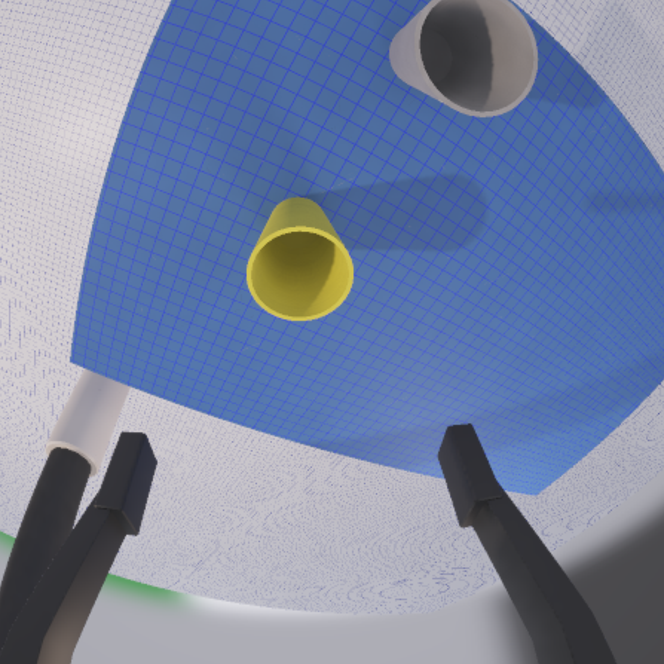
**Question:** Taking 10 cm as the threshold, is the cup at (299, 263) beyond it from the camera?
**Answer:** yes

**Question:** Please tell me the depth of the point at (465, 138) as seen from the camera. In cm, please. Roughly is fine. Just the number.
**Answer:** 28

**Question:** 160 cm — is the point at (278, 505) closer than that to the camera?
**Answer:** no

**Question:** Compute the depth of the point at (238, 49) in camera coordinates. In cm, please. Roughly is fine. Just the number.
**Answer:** 23

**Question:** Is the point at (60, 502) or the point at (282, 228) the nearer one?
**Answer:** point at (282, 228)

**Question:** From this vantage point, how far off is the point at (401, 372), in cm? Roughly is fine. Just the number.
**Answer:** 43

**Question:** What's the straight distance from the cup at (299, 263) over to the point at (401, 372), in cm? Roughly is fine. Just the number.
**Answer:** 19

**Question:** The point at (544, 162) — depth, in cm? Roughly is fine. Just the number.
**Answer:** 30

